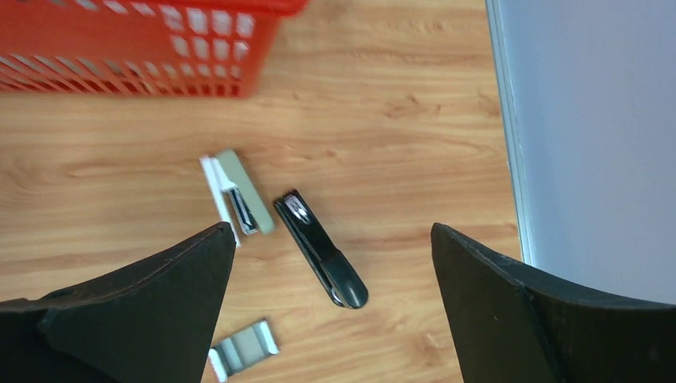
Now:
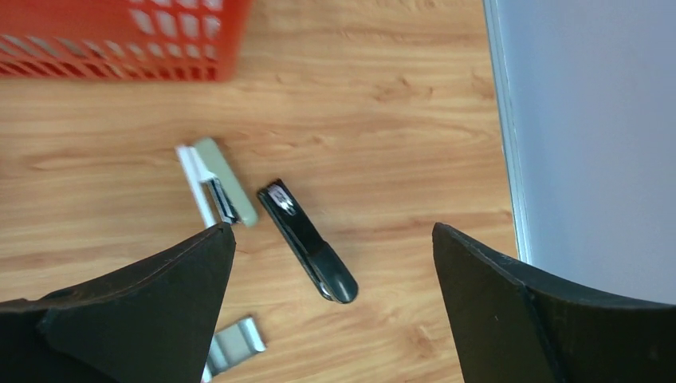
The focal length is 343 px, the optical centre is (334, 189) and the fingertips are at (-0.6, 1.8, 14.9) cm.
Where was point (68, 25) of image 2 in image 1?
[116, 50]
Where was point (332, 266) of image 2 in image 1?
[343, 273]
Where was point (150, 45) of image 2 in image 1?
[182, 66]
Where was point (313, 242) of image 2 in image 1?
[326, 250]
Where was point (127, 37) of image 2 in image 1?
[163, 58]
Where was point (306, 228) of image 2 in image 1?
[320, 236]
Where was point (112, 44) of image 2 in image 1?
[149, 64]
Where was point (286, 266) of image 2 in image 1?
[299, 273]
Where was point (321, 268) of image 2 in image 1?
[333, 274]
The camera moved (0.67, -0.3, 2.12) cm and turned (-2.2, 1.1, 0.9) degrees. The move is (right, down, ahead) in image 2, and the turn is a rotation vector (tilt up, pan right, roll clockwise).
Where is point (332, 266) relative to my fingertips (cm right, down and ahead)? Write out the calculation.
Same point in image 1: (343, 273)
Lens distortion: small
Corrected for the turn = (343, 273) rotated by (2.2, -1.1, -0.9) degrees = (338, 259)
Disparity in y = 259 - 266 = -7 px, too small to triangulate
Depth by eye ≈ 33.3 cm
Right of the camera = (x - centre x) × depth / focal length = (332 - 334) × 33.3 / 343 = -0.2 cm
Down from the camera = (y - centre y) × depth / focal length = (266 - 189) × 33.3 / 343 = 7.5 cm
From the fingertips = (right, down, depth) - fingertips = (-0.2, 7.5, 33.3) - (-0.6, 1.8, 14.9) = (0.4, 5.7, 18.4) cm
Between the fingers? no
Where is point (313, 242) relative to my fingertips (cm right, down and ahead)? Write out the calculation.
Same point in image 1: (326, 250)
Lens distortion: small
Corrected for the turn = (326, 250) rotated by (2.2, -1.1, -0.9) degrees = (320, 237)
Disparity in x = 320 - 313 = 7 px, too small to triangulate
Depth by eye ≈ 34.0 cm
Right of the camera = (x - centre x) × depth / focal length = (313 - 334) × 34.0 / 343 = -2.1 cm
Down from the camera = (y - centre y) × depth / focal length = (242 - 189) × 34.0 / 343 = 5.3 cm
From the fingertips = (right, down, depth) - fingertips = (-2.1, 5.3, 34.0) - (-0.6, 1.8, 14.9) = (-1.5, 3.5, 19.1) cm
Between the fingers? no
